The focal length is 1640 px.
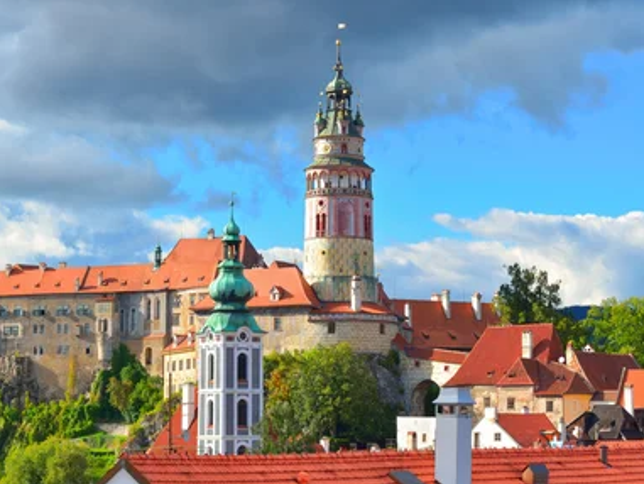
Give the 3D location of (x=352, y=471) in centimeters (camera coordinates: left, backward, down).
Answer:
(-58, -3106, 433)

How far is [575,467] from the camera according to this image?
35472 millimetres

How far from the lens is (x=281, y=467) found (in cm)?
2994

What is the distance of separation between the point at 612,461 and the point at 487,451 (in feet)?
10.9

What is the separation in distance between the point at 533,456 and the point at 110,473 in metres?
10.9

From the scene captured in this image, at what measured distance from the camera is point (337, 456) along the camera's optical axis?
103 ft

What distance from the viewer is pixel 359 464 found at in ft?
103

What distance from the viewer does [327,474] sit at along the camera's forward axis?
99.9 ft

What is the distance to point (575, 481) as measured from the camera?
34.8 m

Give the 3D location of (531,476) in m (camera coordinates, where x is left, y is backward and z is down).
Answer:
(-4.31, -33.70, 4.82)

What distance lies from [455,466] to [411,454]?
1607 mm

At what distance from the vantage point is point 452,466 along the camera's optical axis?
105ft

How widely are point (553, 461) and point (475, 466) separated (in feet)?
8.93

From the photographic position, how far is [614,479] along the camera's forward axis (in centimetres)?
3566

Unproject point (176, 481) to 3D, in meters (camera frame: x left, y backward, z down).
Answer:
(2.47, -28.08, 4.07)

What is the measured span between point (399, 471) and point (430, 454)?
5.69 feet

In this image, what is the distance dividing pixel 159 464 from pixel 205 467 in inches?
38.1

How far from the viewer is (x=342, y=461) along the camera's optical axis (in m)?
31.2
